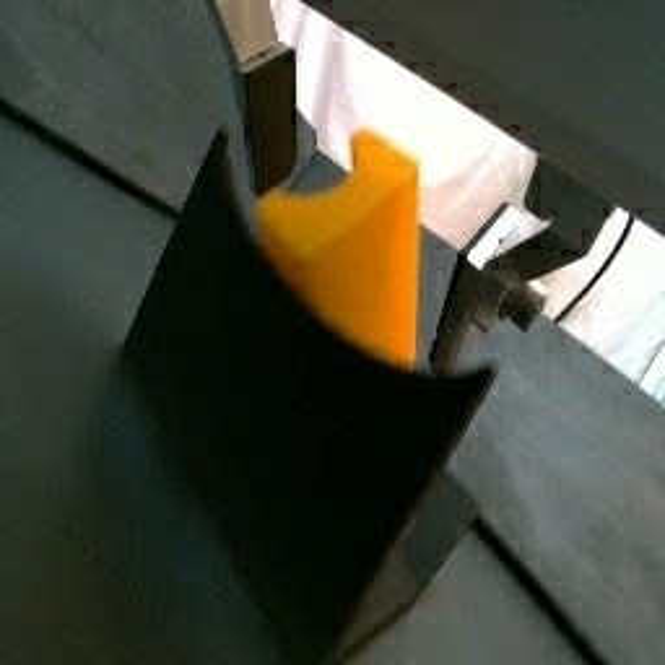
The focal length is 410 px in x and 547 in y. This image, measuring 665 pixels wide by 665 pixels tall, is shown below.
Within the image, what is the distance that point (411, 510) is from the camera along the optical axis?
0.095 metres

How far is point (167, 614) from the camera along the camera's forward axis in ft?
0.297

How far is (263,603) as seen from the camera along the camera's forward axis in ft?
0.362

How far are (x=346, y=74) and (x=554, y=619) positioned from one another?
25.84 inches

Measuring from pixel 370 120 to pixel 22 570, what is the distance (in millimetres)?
676

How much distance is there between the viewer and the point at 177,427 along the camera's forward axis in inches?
5.50

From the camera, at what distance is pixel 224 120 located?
448 millimetres

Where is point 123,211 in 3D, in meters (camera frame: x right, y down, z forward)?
(-0.150, -0.069, 0.301)

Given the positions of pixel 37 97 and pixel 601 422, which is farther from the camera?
pixel 601 422

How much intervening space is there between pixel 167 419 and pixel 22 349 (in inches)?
1.81

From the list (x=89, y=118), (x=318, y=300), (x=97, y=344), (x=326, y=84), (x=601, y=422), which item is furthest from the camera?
(x=326, y=84)

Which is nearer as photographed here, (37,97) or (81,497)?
(81,497)

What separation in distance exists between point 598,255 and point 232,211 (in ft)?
1.659

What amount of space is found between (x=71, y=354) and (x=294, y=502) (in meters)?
0.087

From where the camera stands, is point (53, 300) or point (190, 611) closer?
point (190, 611)

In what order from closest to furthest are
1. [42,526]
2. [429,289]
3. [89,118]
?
[42,526] → [89,118] → [429,289]

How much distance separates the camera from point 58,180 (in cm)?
25.4

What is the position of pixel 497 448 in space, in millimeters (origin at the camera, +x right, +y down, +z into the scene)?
(137, 67, 322)

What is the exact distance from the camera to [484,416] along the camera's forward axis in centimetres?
33.8

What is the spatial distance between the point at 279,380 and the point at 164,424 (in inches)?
1.95

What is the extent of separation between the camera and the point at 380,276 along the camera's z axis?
0.450ft

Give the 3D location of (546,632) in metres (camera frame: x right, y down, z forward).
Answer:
(0.130, 0.130, 0.235)

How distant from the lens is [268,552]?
11.3 cm
